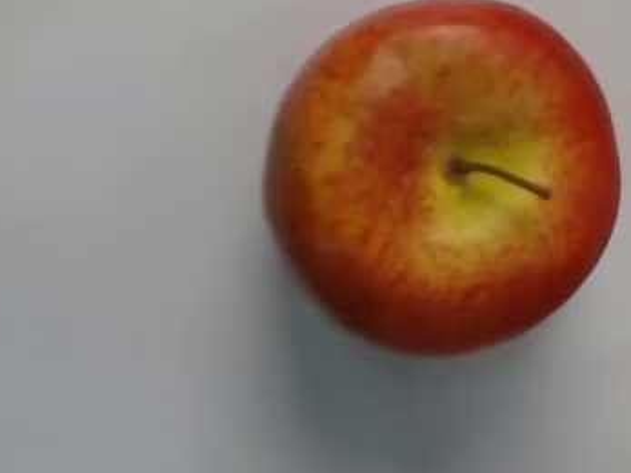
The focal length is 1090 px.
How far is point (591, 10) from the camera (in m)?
0.295
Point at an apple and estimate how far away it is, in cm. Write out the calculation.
Pixel: (444, 166)
Endpoints: (285, 254), (602, 95)
Apparent size = sqrt((602 - 285)^2 + (254 - 95)^2) = 355 px
Real size: about 7.5 cm
Depth = focal length * real size / apparent size = 1090 * 7.5 / 355 = 23.0 cm
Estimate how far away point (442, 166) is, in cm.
22.7
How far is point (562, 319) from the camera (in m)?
0.293
